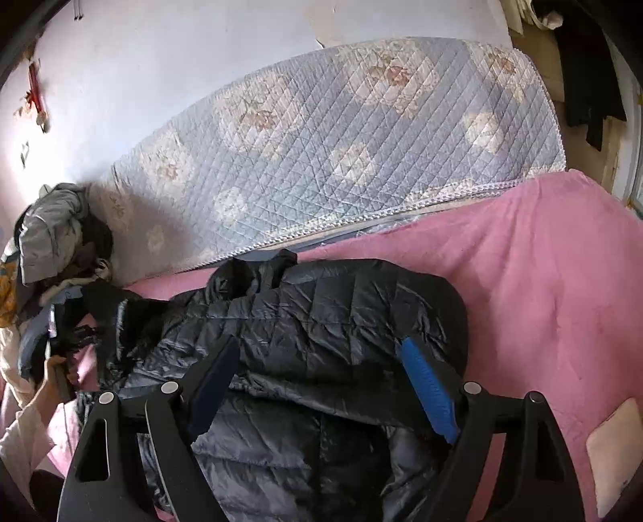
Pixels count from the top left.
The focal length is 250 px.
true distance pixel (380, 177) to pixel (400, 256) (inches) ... 7.4
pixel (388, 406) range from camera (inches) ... 6.2
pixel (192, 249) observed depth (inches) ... 23.6
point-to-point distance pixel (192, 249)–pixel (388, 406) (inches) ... 24.2
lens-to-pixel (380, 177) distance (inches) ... 18.5
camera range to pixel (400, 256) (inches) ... 15.3
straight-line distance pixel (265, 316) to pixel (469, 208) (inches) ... 16.3
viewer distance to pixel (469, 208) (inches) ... 16.1
